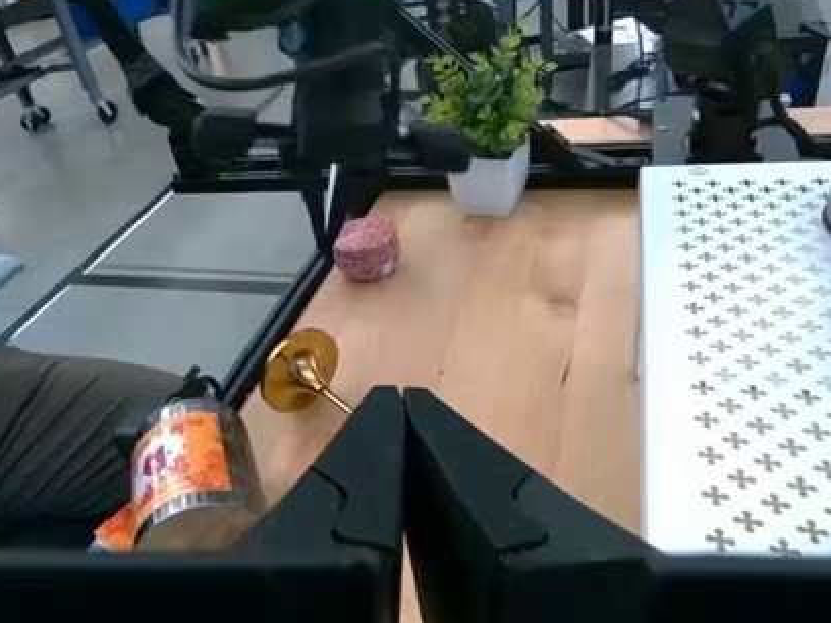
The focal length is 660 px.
Prompt: how wide would u say the pink candle seen at (363, 249) is
Response: 6.0 centimeters.

